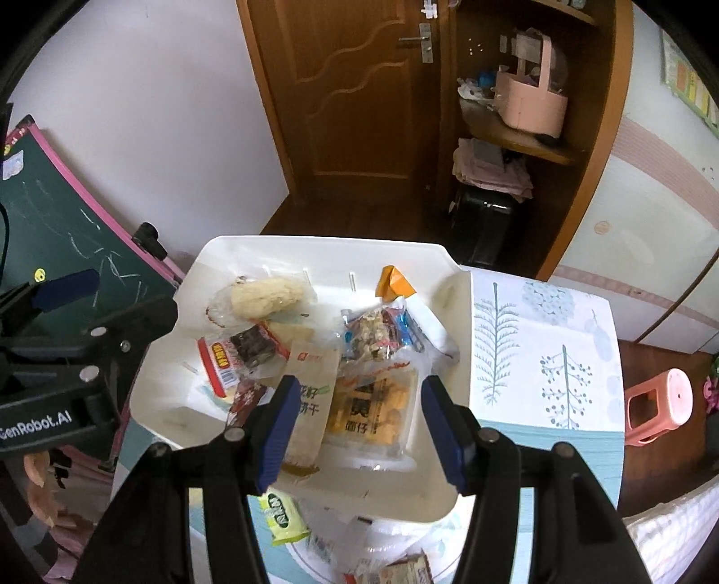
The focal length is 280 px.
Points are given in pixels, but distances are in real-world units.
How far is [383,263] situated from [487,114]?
2.296 ft

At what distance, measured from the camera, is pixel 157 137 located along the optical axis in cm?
57.1

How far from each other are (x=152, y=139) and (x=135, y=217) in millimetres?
261

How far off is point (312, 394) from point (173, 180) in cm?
93.2

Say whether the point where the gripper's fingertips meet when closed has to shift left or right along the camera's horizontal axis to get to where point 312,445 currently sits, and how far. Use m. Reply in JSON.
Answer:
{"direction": "left", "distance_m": 0.040}

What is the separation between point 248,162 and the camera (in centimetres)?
107.0

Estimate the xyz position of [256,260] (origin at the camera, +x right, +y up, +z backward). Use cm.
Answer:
(-12.9, 6.0, -32.4)

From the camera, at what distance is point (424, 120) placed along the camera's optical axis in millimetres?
969

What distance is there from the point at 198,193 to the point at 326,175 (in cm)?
72.3

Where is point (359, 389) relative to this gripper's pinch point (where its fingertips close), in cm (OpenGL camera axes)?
(-0.1, -3.2, -9.8)

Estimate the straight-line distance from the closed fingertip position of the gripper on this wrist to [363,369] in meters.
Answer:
0.106

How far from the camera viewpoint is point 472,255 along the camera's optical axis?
3.476ft

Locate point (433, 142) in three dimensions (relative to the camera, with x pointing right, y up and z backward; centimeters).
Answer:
(33.5, 75.5, -105.2)

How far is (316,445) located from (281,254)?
21.0 centimetres

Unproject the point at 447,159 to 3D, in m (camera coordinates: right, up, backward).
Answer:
(0.396, 0.677, -1.072)

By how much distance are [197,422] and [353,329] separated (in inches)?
8.32

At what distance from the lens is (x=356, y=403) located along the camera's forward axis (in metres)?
0.222

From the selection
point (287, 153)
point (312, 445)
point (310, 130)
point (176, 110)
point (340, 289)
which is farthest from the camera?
point (287, 153)

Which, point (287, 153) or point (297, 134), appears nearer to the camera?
point (297, 134)

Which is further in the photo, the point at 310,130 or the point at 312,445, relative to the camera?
the point at 310,130

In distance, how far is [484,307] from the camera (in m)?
0.308

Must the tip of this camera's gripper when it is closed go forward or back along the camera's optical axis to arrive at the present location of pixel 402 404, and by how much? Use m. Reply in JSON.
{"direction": "forward", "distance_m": 0.096}

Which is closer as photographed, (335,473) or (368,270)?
(335,473)

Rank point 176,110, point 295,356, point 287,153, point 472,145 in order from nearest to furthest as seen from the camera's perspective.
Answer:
1. point 295,356
2. point 176,110
3. point 472,145
4. point 287,153

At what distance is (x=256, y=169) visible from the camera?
114.6cm

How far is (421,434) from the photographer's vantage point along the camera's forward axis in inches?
8.80

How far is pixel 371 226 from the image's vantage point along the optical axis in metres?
1.350
